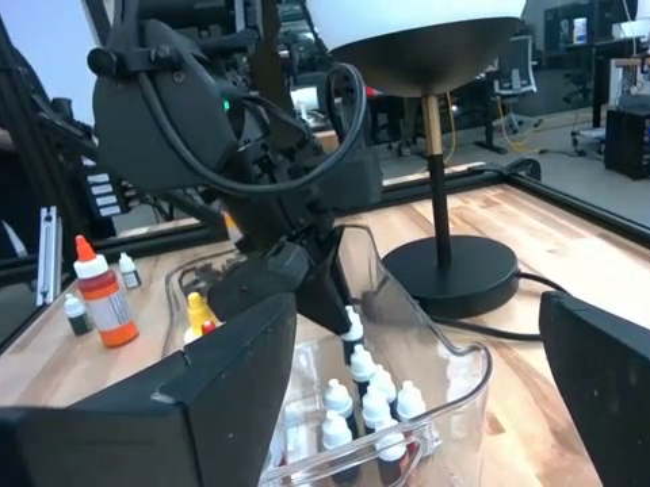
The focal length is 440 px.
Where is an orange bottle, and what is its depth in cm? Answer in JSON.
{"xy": [104, 298], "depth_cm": 44.3}
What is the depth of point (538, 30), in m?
4.05
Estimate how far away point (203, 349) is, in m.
0.07
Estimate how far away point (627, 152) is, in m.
3.32
